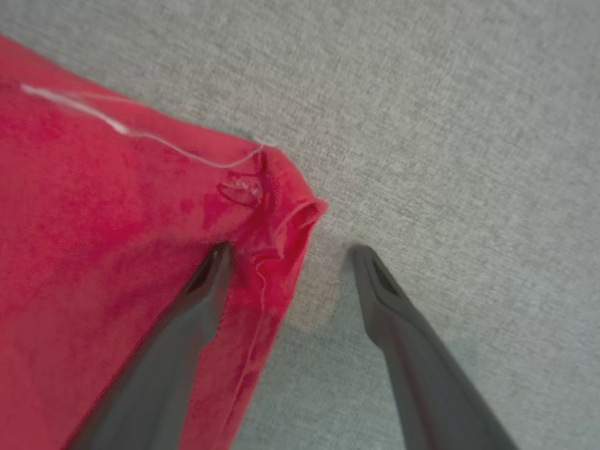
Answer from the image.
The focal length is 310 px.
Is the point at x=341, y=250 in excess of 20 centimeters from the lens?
No
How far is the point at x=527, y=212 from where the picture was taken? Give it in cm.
11.3
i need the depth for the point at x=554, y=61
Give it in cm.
10.9
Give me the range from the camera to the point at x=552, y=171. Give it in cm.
11.3
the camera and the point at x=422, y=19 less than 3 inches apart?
No
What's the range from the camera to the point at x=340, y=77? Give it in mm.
93
